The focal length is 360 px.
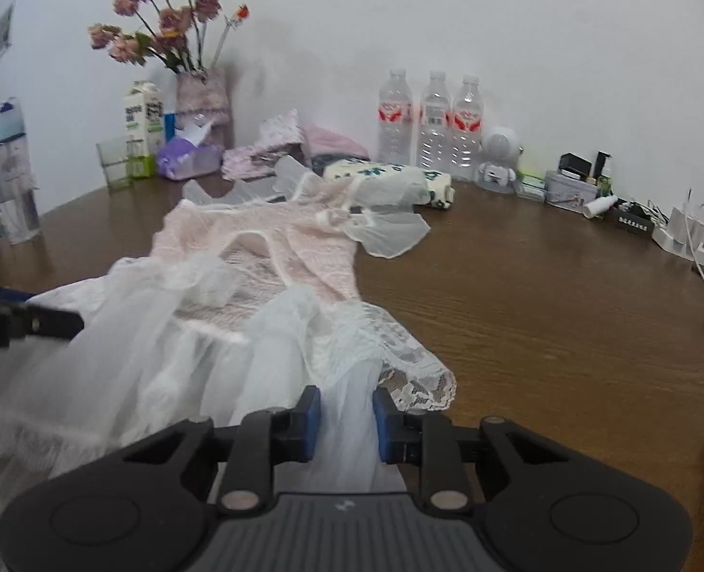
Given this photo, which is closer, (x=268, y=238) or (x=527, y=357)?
(x=527, y=357)

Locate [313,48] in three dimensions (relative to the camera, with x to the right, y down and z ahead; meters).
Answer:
(-0.087, -0.552, 0.686)

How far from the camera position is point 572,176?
600mm

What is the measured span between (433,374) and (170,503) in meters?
0.142

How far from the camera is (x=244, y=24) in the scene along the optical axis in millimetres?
689

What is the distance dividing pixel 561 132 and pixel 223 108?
30.48 inches

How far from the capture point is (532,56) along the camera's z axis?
0.550m

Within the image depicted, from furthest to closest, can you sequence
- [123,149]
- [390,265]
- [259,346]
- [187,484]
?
[123,149] > [390,265] > [259,346] > [187,484]

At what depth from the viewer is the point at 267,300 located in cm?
21.1

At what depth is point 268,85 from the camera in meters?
0.758

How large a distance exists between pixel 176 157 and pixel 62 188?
43.92 inches

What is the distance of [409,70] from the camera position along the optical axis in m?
0.653

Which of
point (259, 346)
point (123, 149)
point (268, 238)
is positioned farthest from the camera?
point (123, 149)

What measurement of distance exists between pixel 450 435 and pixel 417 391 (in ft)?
0.271

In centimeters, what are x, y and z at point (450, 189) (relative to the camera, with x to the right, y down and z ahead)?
(14.2, -14.1, 48.8)

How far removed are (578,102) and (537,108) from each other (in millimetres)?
99

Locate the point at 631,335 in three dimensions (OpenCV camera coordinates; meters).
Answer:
(0.250, 0.039, 0.243)

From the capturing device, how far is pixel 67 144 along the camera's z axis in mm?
1056

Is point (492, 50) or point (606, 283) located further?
point (492, 50)

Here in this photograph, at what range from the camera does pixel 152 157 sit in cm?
69.3

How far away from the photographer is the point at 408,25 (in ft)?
1.977

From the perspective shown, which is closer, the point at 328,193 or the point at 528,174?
the point at 328,193

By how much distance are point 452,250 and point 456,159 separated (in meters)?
0.414
